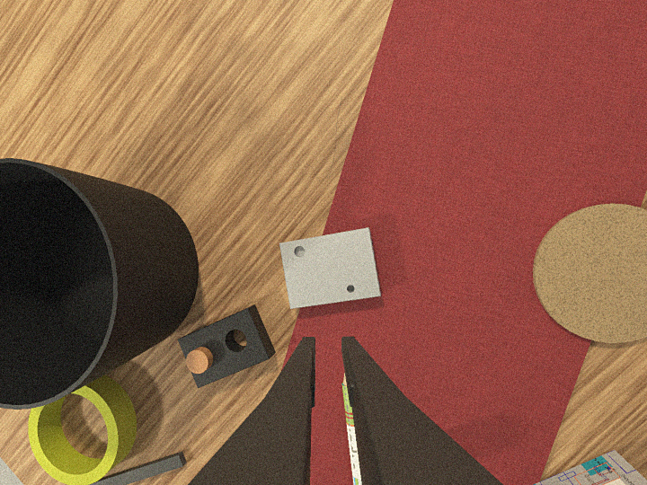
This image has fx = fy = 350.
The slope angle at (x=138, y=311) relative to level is 88°.
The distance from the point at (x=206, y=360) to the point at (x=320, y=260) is 129 millimeters.
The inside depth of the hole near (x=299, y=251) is 5 millimeters.
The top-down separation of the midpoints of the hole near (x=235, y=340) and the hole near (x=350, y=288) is 109 millimeters.
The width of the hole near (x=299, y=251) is 9 millimeters.
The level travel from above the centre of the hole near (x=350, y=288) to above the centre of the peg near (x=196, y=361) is 145 millimeters.
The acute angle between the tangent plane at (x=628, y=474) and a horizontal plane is 90°.
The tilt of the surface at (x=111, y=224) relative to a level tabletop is 89°.
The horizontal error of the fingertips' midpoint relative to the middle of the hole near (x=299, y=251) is 57 millimeters.
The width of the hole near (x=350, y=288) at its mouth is 6 millimeters.
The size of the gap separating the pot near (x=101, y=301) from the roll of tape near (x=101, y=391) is 26 millimeters.
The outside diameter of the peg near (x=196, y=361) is 20 millimeters.
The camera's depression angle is 80°.
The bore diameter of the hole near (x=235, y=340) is 20 millimeters.
